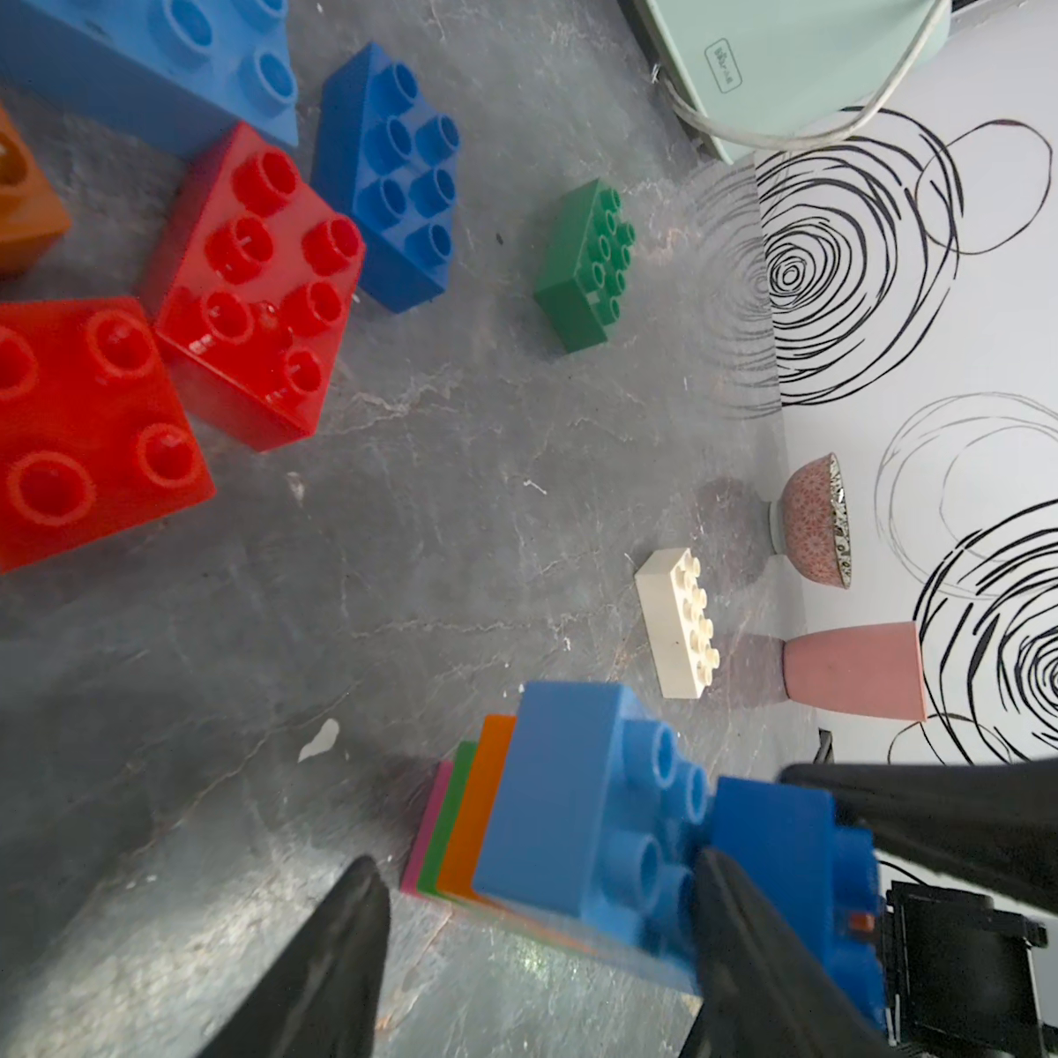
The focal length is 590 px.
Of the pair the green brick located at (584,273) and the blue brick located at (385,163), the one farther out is the green brick.
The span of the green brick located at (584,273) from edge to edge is 34 millimetres.
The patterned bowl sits 513 millimetres from the camera.
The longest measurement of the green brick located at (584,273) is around 71 millimetres.
